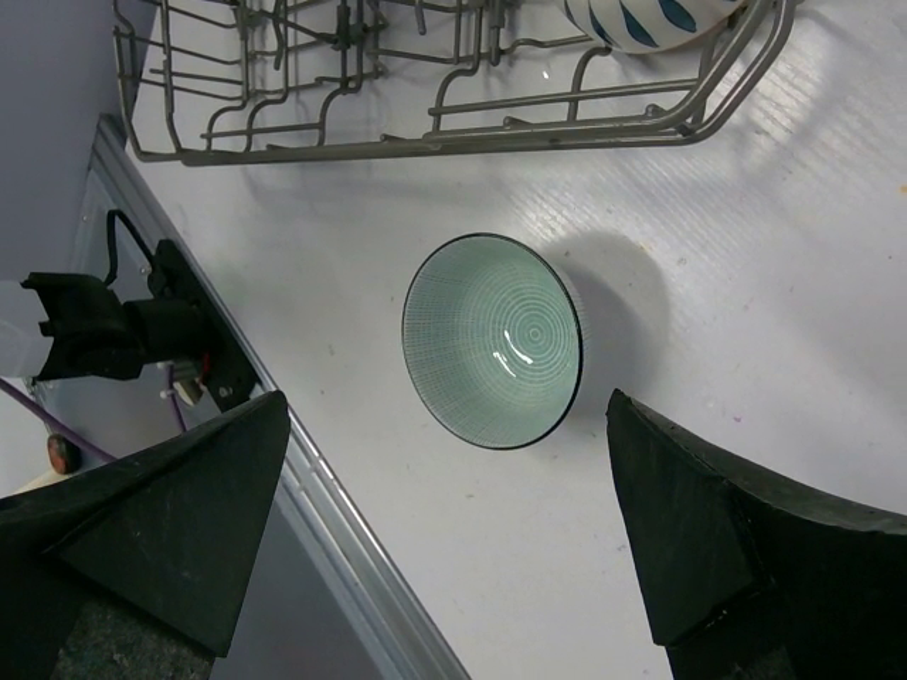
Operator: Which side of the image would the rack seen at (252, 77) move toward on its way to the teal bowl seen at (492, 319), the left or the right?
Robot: Right.
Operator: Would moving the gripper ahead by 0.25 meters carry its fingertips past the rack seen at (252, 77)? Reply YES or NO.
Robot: NO.
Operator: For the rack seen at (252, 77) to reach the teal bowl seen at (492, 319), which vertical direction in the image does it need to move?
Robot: Down.
